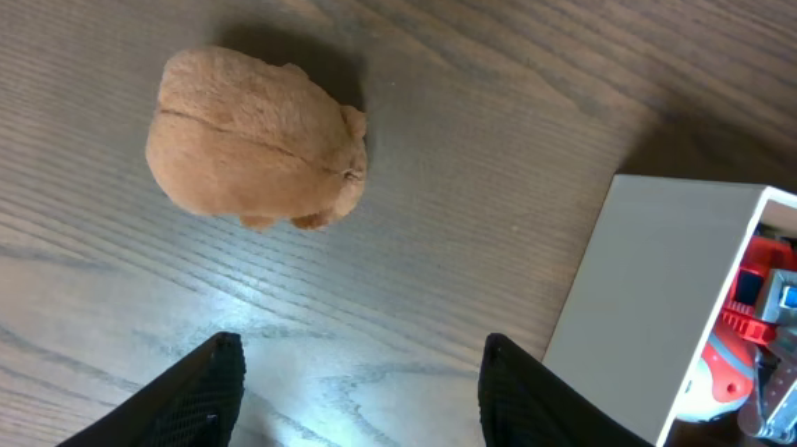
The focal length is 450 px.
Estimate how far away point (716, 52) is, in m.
0.284
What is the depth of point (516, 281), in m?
0.293
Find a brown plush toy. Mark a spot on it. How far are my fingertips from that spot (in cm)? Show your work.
Where the fingertips would meet: pixel (349, 357), depth ~ 9.5 cm
Brown plush toy: pixel (257, 155), depth ~ 18.7 cm
Ahead = object depth - fingertip depth = 18.7 - 9.5 = 9.2 cm
Right of the fingertips ~ -3.9 cm
Down from the fingertips ~ -5.1 cm
Total distance = sqrt(ahead**2 + right**2 + down**2) = sqrt(9.2**2 + (-3.9)**2 + (-5.1)**2) = 11.2 cm
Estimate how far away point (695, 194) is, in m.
0.222
